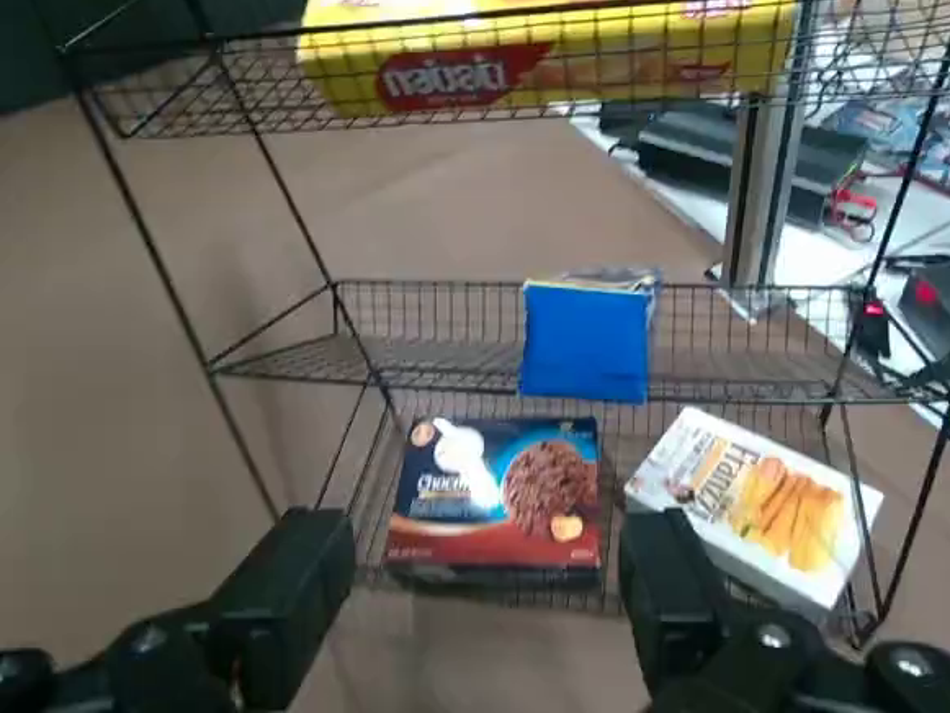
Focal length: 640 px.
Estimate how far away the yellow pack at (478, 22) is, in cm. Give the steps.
Real size ≈ 19.5 cm
Opposite edges: (303, 22), (790, 22)
Size in pixels = 790 - 303 = 487 px
Depth = focal length * real size / size in pixels = 640 * 19.5 / 487 = 25.6 cm
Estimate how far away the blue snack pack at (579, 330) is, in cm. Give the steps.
Real size ≈ 5.4 cm
Opposite edges: (527, 327), (648, 336)
Size in pixels = sqrt((648 - 527)^2 + (336 - 327)^2) = 121 px
Depth = focal length * real size / size in pixels = 640 * 5.4 / 121 = 28.6 cm
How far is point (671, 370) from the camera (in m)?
0.605
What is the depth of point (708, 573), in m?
0.113
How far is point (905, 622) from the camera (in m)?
0.434
